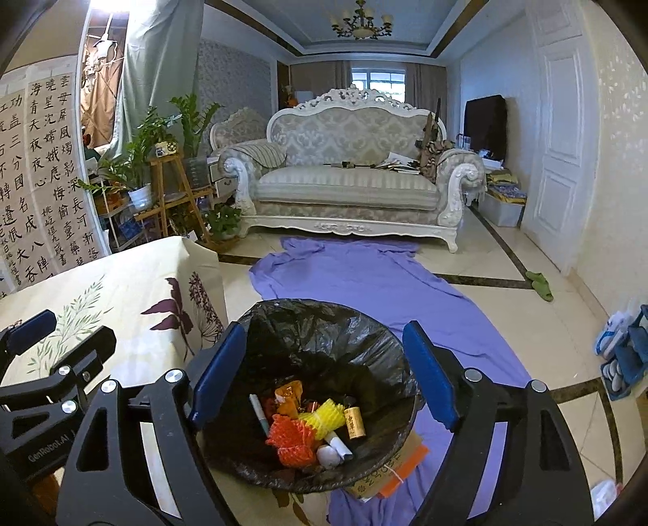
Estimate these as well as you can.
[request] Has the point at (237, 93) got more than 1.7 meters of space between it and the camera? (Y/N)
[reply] Y
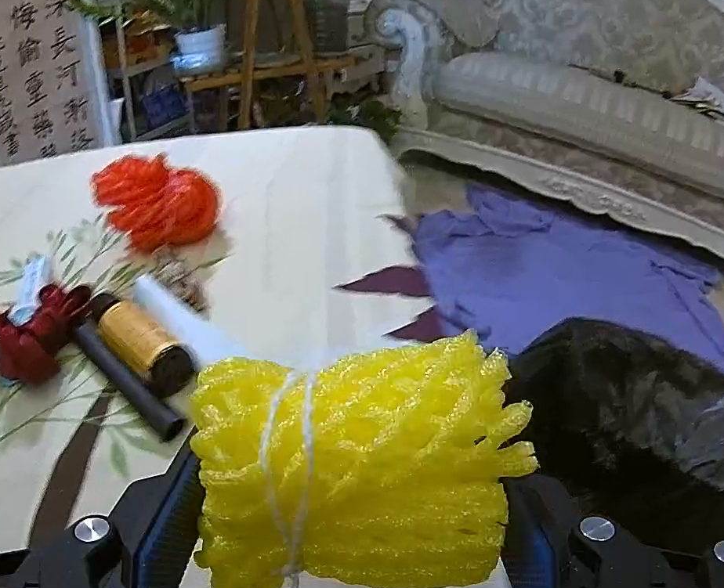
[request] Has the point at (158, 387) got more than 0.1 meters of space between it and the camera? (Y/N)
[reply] Y
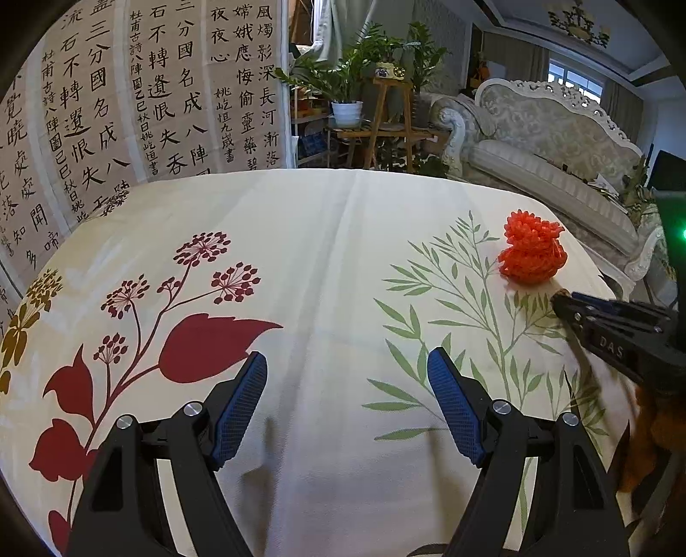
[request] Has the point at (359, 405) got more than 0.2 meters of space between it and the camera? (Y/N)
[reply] N
